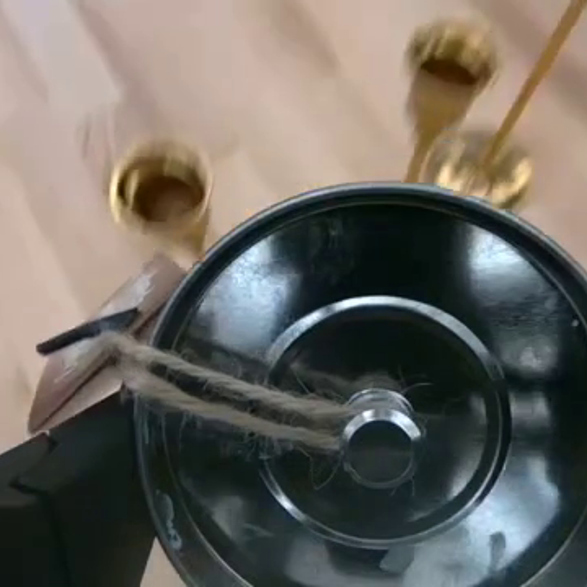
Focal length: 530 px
Fingertips to the black round tin at <392, 400>: how far? Reply in plain English.
Straight-line range from the fingertips to the black round tin at <392, 400>: 0.024 m.
